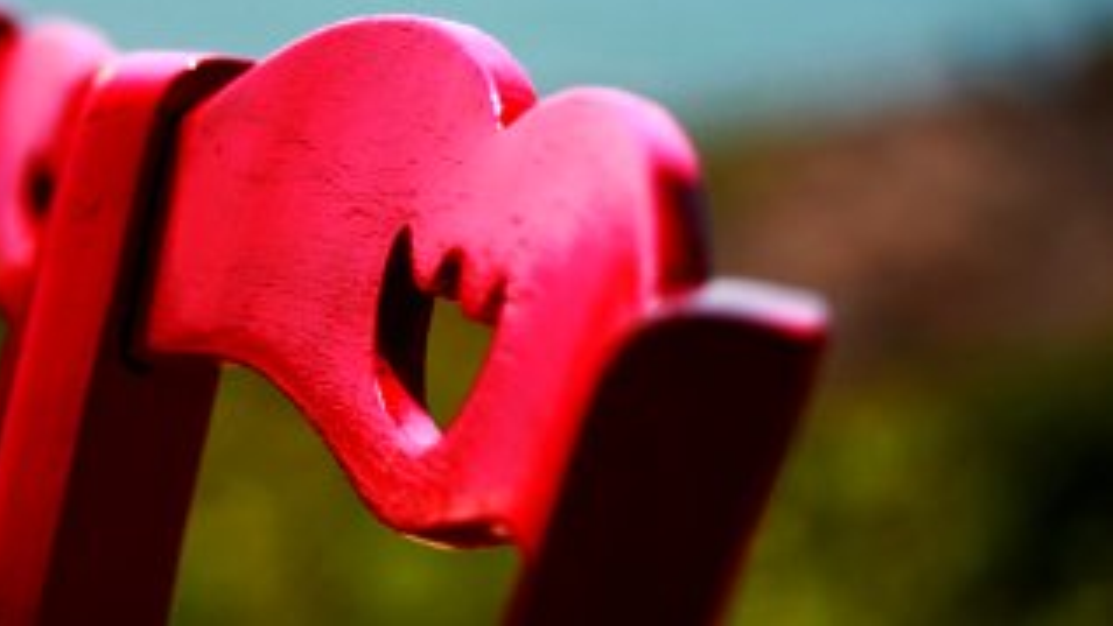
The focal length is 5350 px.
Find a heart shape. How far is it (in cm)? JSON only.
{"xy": [467, 236], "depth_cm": 217.1}
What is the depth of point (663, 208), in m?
2.008
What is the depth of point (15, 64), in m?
2.943
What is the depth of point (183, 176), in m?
2.497
